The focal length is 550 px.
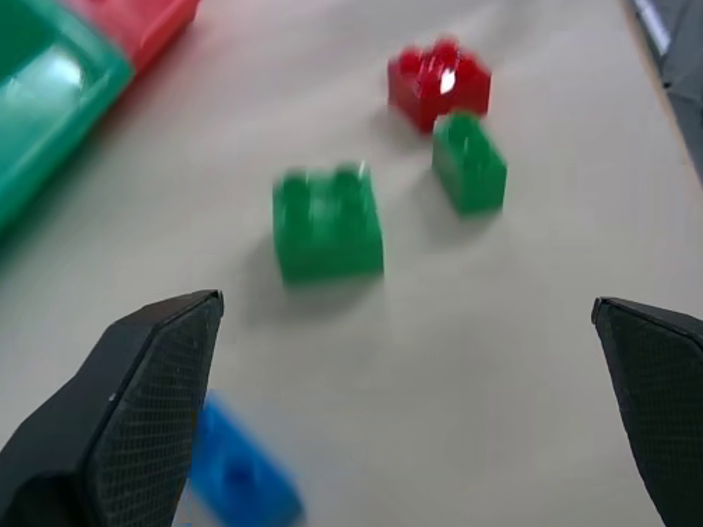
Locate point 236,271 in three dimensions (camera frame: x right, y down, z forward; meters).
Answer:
(-0.038, 0.003, 0.183)

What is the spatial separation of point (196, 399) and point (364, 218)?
90mm

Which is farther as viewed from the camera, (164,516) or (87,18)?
(87,18)

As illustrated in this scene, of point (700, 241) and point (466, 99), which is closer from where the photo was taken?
point (700, 241)

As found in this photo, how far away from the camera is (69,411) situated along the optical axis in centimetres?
6.2

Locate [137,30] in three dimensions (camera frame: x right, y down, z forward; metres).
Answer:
(-0.091, -0.100, 0.239)

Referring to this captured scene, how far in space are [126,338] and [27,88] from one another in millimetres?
164

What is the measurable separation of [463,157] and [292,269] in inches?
2.69

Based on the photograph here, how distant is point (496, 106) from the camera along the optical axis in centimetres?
23.3

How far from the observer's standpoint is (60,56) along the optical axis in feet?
0.69

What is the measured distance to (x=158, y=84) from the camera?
0.27m

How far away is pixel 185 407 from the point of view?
0.272ft

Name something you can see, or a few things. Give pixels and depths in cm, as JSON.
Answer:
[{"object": "blue block", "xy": [242, 478], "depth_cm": 11.3}]

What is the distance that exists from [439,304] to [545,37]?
176 mm

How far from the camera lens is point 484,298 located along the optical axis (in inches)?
6.50

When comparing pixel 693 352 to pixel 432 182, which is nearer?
pixel 693 352

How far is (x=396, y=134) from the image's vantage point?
228 millimetres

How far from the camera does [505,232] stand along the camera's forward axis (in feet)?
0.60
